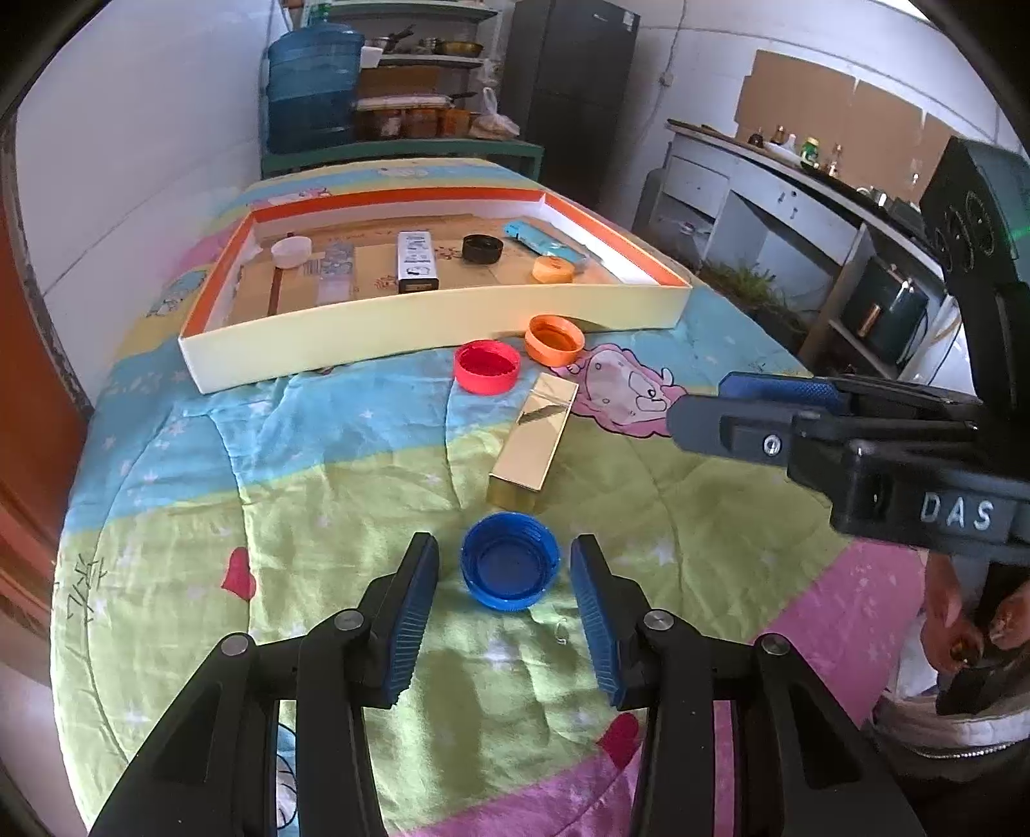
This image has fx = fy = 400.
1. Based on this photo, what's the distance between the orange cup-shaped cap near (554, 340) and the gold box near (533, 451)?
a: 32 centimetres
b: 9 centimetres
c: 17 centimetres
d: 5 centimetres
b
2. To grasp the blue cap near (511, 570), what opening width is needed?
a: 2 centimetres
b: 3 centimetres
b
3. What's the distance to the red cap near (486, 367) from the camera position?
a: 33 centimetres
b: 59 centimetres
c: 19 centimetres
c
4. For this image, determine the depth of the black cap near (482, 248).
a: 89 centimetres
b: 27 centimetres
c: 163 centimetres
d: 49 centimetres
b
5. Any idea how far the white box near (417, 261) is from the teal box near (544, 241)?
a: 18 centimetres
b: 11 centimetres
b
6. Which sits further from the lens, the white cap near (291, 251) or the tray?
a: the white cap
b: the tray
a
7. How far into the scene is the orange cup-shaped cap near (554, 340), counting from the camera?
a: 21 centimetres
b: 45 centimetres
c: 10 centimetres
d: 99 centimetres
a
